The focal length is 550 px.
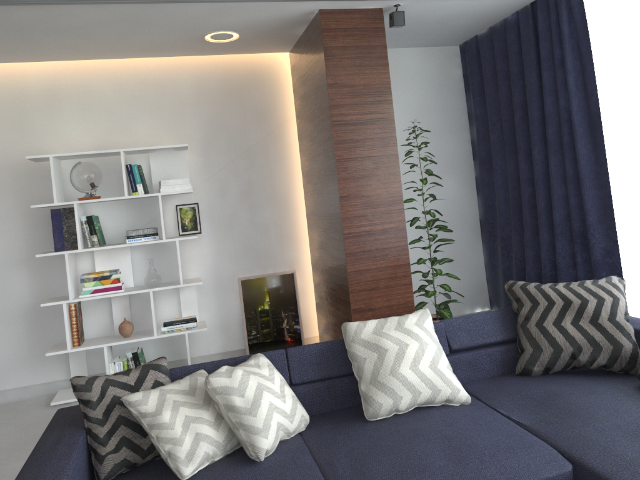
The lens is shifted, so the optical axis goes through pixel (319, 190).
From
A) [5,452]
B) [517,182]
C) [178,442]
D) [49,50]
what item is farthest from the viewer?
[517,182]

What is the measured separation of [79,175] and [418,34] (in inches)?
114

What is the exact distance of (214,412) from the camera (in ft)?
7.31

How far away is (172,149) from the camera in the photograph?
440cm

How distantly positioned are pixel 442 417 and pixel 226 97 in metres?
3.21

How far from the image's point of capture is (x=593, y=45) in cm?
361

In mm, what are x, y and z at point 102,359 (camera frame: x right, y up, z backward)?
(-1716, -1335, -4363)

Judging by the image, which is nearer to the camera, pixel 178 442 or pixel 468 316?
pixel 178 442

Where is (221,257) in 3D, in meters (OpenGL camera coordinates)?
(-0.82, -0.56, -4.62)

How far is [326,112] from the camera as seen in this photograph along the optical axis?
377 cm

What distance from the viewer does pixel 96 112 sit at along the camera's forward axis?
4.42 metres

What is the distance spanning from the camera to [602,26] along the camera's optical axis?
139 inches

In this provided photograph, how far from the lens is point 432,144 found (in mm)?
5005

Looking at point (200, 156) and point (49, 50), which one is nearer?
point (49, 50)

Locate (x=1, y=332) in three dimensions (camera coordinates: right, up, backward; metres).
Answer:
(-2.42, -1.08, -4.19)

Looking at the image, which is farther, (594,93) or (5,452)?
(594,93)

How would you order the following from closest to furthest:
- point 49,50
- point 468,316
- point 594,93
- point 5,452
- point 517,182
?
point 468,316 < point 5,452 < point 594,93 < point 49,50 < point 517,182

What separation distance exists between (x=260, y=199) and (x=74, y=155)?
58.8 inches

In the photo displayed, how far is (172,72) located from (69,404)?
8.73 ft

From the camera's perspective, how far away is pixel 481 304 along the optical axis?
5068mm

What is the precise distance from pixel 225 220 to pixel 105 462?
2664 mm

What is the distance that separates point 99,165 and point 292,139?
1.59 metres

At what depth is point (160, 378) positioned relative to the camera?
2361 millimetres
